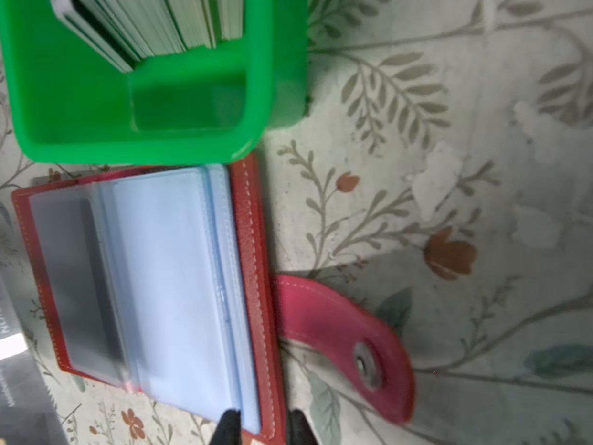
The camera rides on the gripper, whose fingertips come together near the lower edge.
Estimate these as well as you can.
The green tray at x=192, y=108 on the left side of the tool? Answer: yes
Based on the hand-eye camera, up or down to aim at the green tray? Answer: up
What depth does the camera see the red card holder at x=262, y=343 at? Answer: 11cm
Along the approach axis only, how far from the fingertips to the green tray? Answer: 6cm
